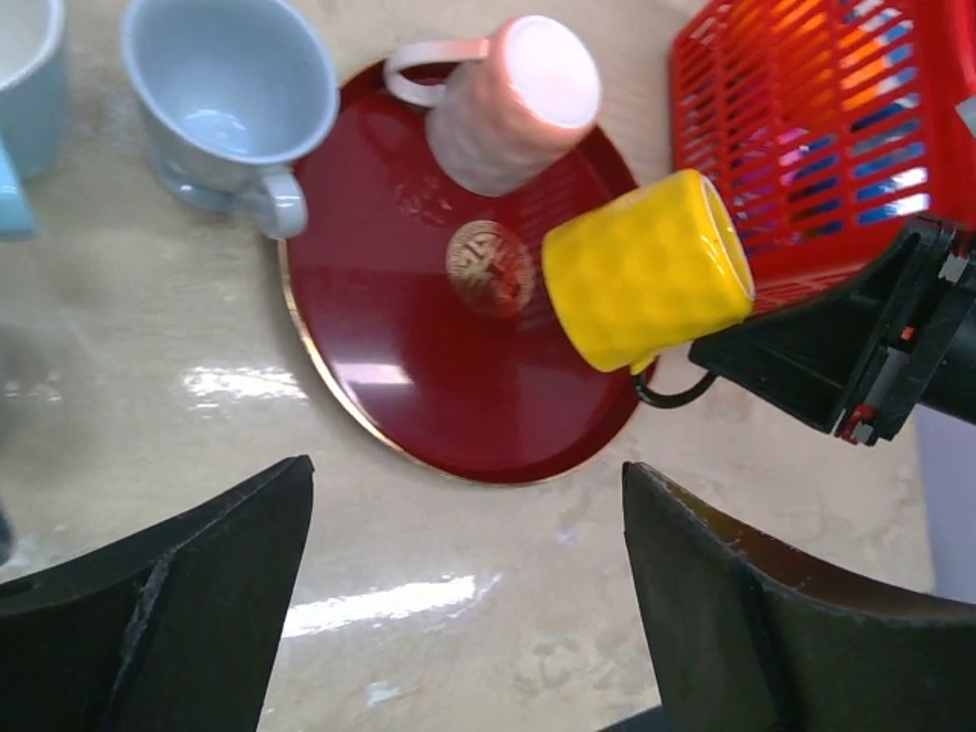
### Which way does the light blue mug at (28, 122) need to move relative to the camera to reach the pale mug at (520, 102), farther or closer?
Farther.

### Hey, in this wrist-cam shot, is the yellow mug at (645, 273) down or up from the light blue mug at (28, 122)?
Down.

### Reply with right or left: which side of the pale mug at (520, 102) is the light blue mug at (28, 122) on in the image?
Left.

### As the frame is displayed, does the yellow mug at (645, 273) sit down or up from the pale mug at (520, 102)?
Down.

